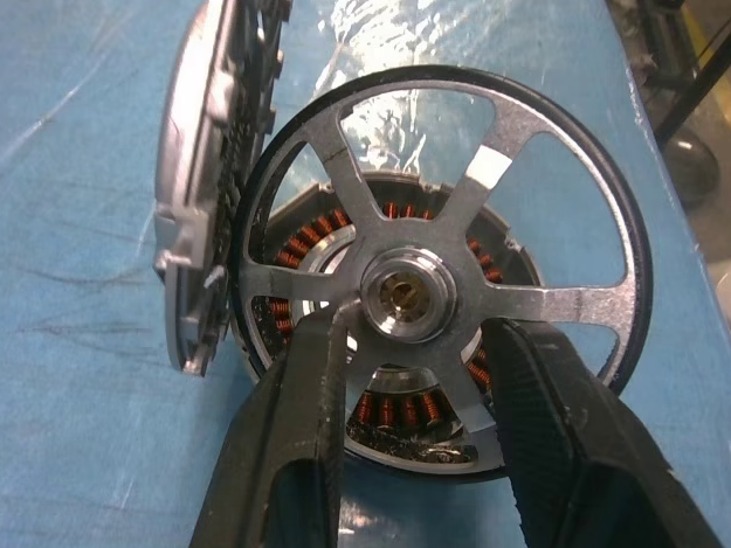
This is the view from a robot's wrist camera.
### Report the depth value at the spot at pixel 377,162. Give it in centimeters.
Seen from the camera, the spot at pixel 377,162 lies at a depth of 21.1 cm.

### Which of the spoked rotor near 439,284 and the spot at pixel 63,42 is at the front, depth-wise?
Comparing the spoked rotor near 439,284 with the spot at pixel 63,42, the nearer to the camera is the spoked rotor near 439,284.

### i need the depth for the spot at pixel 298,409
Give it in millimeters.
The z-distance from the camera to the spot at pixel 298,409 is 67 mm.

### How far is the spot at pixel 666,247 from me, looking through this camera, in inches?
Looking through the camera, the spot at pixel 666,247 is about 7.9 in away.

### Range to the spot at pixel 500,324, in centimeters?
The depth of the spot at pixel 500,324 is 8.8 cm.

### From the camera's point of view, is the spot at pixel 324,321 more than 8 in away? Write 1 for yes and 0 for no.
0

